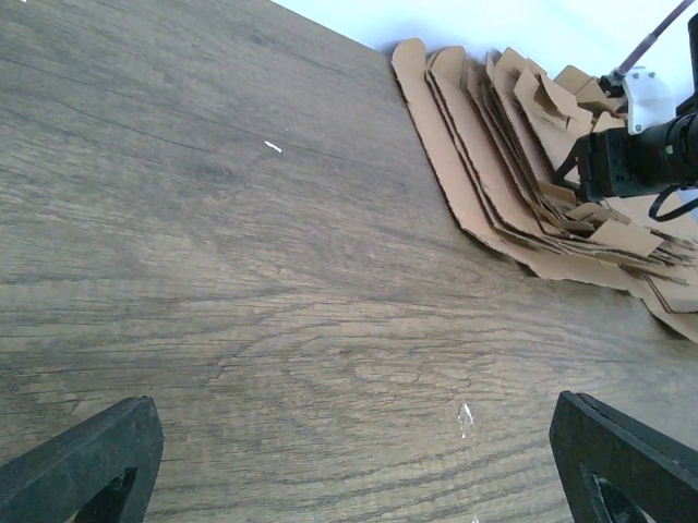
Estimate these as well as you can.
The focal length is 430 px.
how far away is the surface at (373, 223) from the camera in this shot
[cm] 33.5 cm
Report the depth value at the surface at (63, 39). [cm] 27.4 cm
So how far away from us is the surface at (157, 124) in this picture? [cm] 27.5 cm
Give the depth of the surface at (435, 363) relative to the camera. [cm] 28.8 cm
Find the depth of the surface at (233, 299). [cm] 23.5 cm
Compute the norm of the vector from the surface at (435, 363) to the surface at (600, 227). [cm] 27.7 cm
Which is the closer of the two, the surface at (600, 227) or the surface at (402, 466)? the surface at (402, 466)
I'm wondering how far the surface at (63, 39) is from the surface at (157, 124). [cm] 8.2 cm
